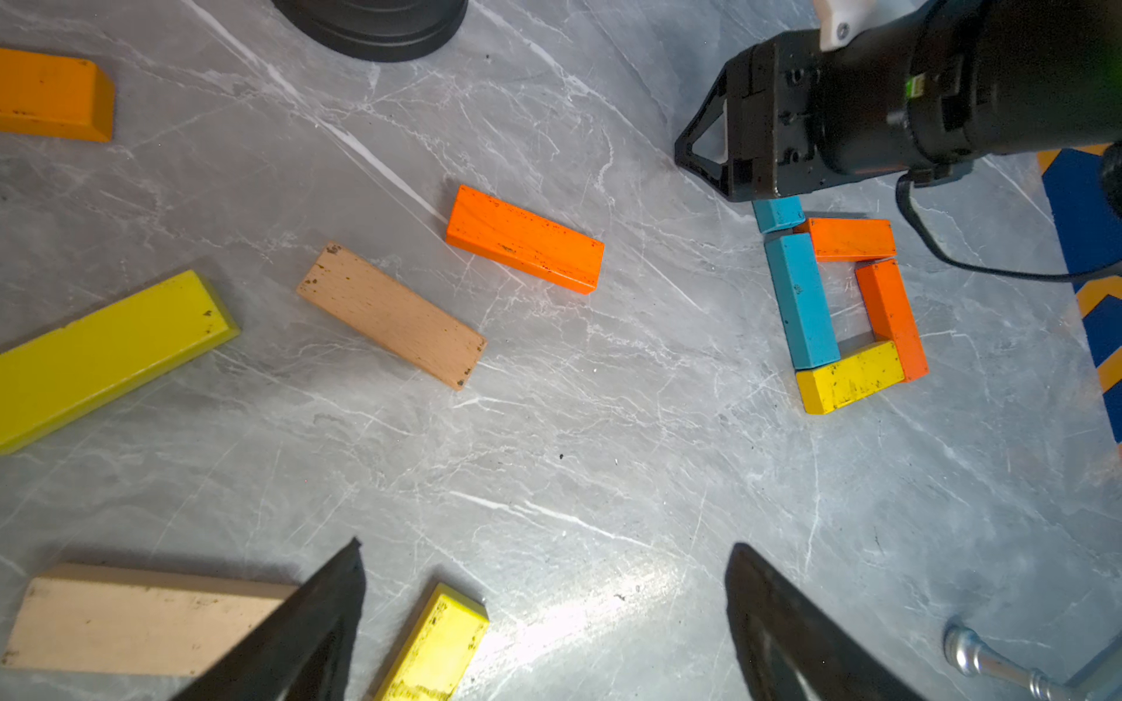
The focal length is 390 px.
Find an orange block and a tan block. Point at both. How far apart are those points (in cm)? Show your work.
Orange block: at (525, 238), depth ~ 21.8 cm
Tan block: at (392, 316), depth ~ 19.3 cm
Offset in the image plane ~ 7.6 cm
Depth offset = 21.8 - 19.3 = 2.5 cm
Total distance = sqrt(offset in the image plane**2 + depth offset**2) = sqrt(7.6**2 + 2.5**2) = 8.0 cm
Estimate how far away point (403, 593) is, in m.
0.191
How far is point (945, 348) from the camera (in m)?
0.337
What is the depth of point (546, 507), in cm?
21.6
